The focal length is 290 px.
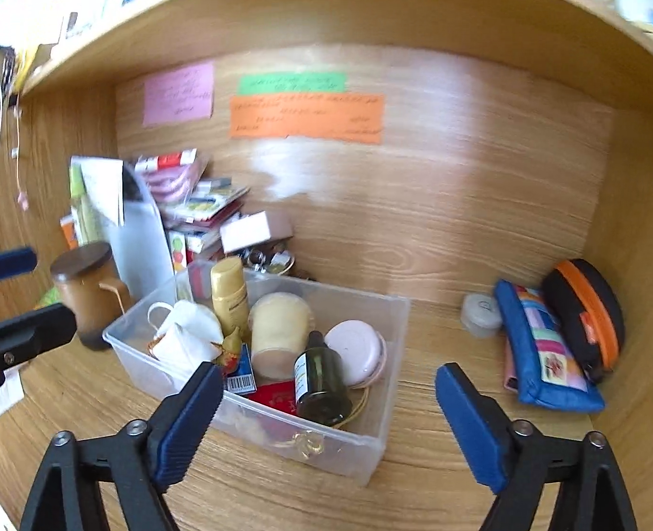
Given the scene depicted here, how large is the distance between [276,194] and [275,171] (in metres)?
0.032

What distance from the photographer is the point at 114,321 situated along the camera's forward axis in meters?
0.283

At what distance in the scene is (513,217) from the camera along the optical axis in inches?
12.90

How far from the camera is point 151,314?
26.9 centimetres

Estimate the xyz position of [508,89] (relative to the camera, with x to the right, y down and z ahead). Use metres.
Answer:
(0.217, -0.218, 0.257)

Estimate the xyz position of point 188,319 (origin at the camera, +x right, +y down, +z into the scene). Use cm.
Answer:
(-12.5, 4.7, 24.3)

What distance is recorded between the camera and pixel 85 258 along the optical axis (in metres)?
0.254

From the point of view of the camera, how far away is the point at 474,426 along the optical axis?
69mm

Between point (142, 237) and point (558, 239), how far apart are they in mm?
563

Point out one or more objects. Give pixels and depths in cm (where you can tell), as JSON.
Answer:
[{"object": "dark green dropper bottle", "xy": [320, 377], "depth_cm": 20.1}, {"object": "blue pencil case", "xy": [542, 349], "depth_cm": 23.2}, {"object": "black-and-orange pouch", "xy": [585, 310]}, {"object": "pink round compact", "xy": [356, 351], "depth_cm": 24.9}, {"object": "small round tub", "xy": [480, 313], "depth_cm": 34.8}]

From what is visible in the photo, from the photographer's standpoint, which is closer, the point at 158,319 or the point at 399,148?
the point at 158,319

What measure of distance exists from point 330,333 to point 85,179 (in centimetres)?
38.5

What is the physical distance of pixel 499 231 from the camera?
342 millimetres

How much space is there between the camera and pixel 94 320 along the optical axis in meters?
0.259

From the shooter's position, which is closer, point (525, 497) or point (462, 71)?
point (525, 497)

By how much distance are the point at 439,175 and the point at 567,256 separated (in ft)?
0.738

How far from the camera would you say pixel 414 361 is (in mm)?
310
